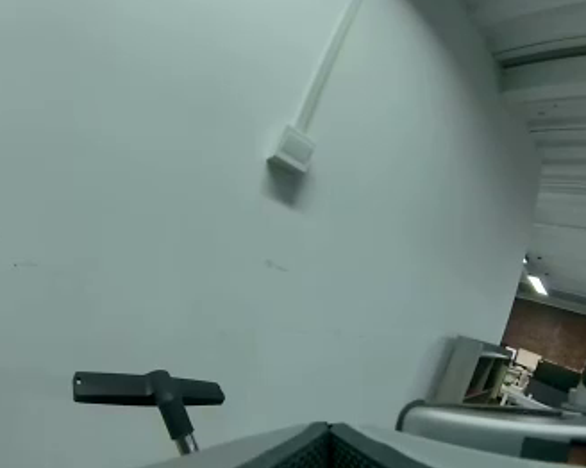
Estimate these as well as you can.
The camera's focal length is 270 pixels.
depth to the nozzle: 0.35 meters.
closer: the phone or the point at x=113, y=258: No phone in view.
